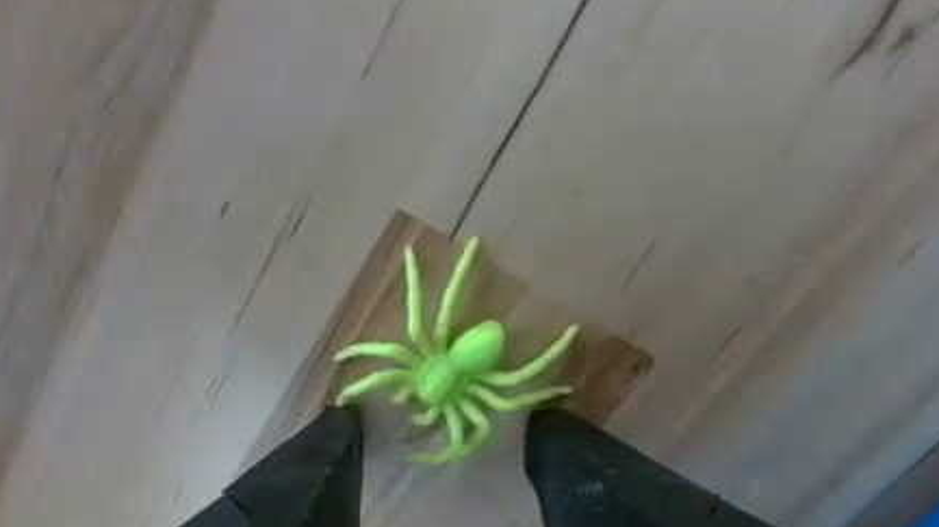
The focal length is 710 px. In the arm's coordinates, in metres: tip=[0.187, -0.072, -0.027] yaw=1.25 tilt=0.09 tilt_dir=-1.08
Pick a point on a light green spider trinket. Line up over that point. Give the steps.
Light green spider trinket: at (447, 367)
Going straight down, the gripper lands at: (464, 442)
Offset right in the picture ≈ -0.003 m
Offset up in the picture ≈ 0.020 m
Picture right, in the arm's axes = (cos(yaw), sin(yaw)) = (cos(1.25), sin(1.25)) = (0.315, 0.949)
Picture up, in the arm's axes = (-sin(yaw), cos(yaw)) = (-0.949, 0.315)
Move = offset right × picture right + offset up × picture up = -0.003 × (0.315, 0.949) + 0.020 × (-0.949, 0.315) = (-0.020, 0.003) m
Target = tip + move = (0.187, -0.072) + (-0.020, 0.003) = (0.167, -0.069) m
Length of the move = √((-0.020)² + 0.003²) = 0.02022 m
Lined up before the move (within 0.02 m)? 0.02022 ≥ 0.02, so no
